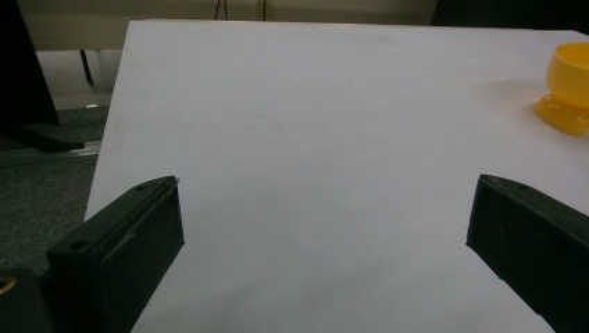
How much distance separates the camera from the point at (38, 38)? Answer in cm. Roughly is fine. about 74 cm
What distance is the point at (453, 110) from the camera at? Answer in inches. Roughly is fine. about 11 in
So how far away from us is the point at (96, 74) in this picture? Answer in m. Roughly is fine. about 1.33 m
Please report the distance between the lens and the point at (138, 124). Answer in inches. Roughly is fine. about 8 in
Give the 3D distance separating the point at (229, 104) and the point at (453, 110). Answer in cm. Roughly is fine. about 20 cm
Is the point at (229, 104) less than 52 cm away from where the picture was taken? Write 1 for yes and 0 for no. 1
